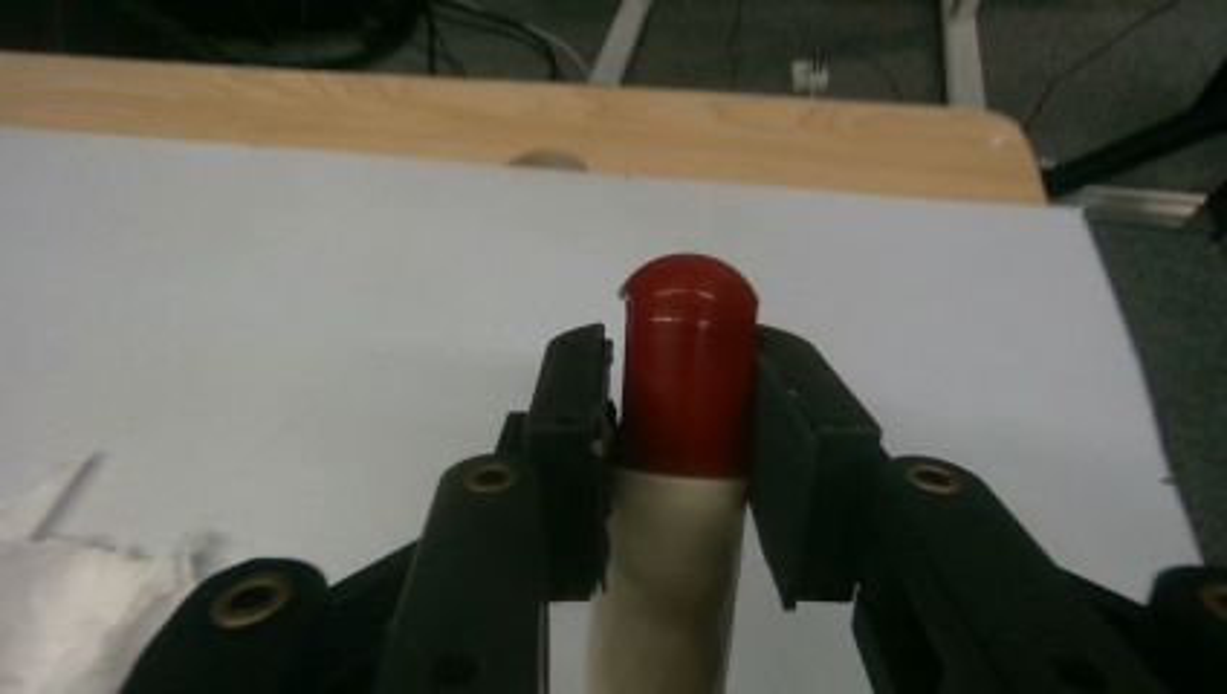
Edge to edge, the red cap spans 0.7 in.
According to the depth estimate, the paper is 7.9 in from the camera.
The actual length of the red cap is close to 1.2 in.
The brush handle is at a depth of 3.3 in.
